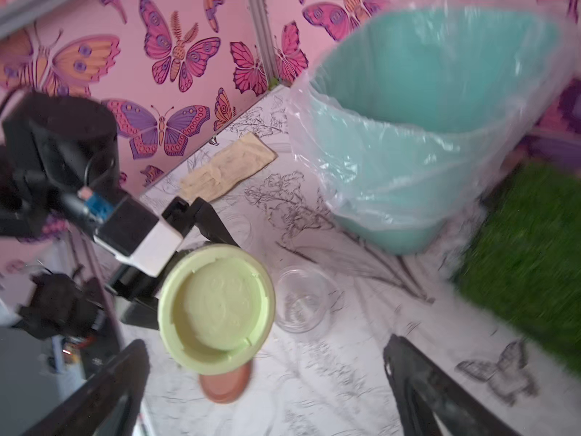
The scene depth at the surface at column 466, row 285 is three hundred seventy-six millimetres.
The scene depth at the surface at column 346, row 245 is four hundred sixty-five millimetres.
Of the surface at column 301, row 189 and the surface at column 153, row 367, the shallower in depth is the surface at column 153, row 367.
As the crow flies, the surface at column 301, row 189 to the surface at column 346, row 245 is one hundred sixty-one millimetres.
